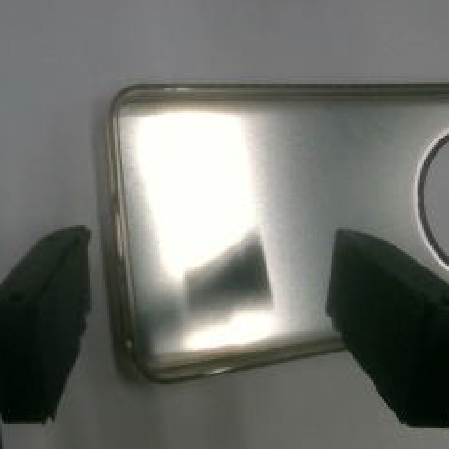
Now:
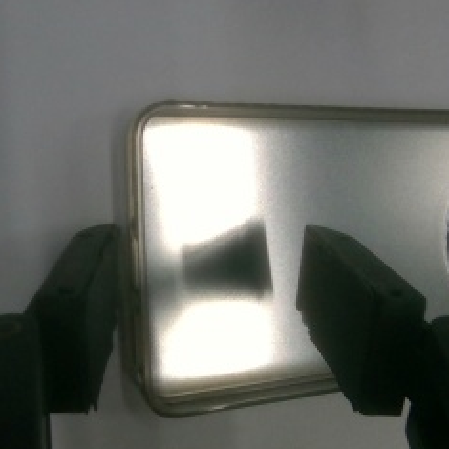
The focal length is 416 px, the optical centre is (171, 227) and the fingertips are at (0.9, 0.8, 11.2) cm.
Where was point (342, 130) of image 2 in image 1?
[308, 110]
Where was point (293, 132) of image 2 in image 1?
[260, 114]
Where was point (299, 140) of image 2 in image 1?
[268, 122]
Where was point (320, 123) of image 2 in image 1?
[285, 103]
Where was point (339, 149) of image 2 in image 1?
[307, 129]
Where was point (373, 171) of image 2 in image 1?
[341, 147]
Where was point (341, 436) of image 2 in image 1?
[343, 388]
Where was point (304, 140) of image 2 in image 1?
[273, 122]
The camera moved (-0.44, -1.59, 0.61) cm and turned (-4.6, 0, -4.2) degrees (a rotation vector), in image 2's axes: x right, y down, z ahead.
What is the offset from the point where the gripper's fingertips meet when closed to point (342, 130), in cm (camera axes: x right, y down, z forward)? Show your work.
Match in image 1: (308, 110)
Lens distortion: small
With the camera's turn undone = (308, 110) rotated by (4.6, 0, 4.2) degrees = (321, 84)
Parallax in y = 84 - 130 = -46 px
Pixels from centre = 84 - 227 = -143 px
Depth = (focal length * move down - pixels from centre * move ahead) / parallax = (416 * (-1.59) - (-143) * 0.61) / (-46) = (-661.44 - (-87.23)) / (-46) = -574.21 / (-46) = 12.5 cm
Right of the camera = (x - centre x) * depth / focal length = (342 - 171) * 12.5 / 416 = 5.1 cm
Down from the camera = (y - centre y) * depth / focal length = (130 - 227) * 12.5 / 416 = -2.9 cm
Offset = (right, down, depth) - fingertips = (5.1, -2.9, 12.5) - (0.9, 0.8, 11.2) = (4.2, -3.7, 1.3) cm
Would closing now pinch that exact spot? no
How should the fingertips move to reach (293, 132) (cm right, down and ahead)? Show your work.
Match in image 1: (260, 114)
Lens distortion: small
With the camera's turn undone = (260, 114) rotated by (4.6, 0, 4.2) degrees = (272, 84)
Parallax in y = 84 - 132 = -48 px
Pixels from centre = 84 - 227 = -143 px
Depth = (focal length * move down - pixels from centre * move ahead) / parallax = (416 * (-1.59) - (-143) * 0.61) / (-48) = (-661.44 - (-87.23)) / (-48) = -574.21 / (-48) = 12.0 cm
Right of the camera = (x - centre x) * depth / focal length = (293 - 171) * 12.0 / 416 = 3.5 cm
Down from the camera = (y - centre y) * depth / focal length = (132 - 227) * 12.0 / 416 = -2.7 cm
Offset = (right, down, depth) - fingertips = (3.5, -2.7, 12.0) - (0.9, 0.8, 11.2) = (2.6, -3.5, 0.8) cm
Would closing now pinch that exact spot? no
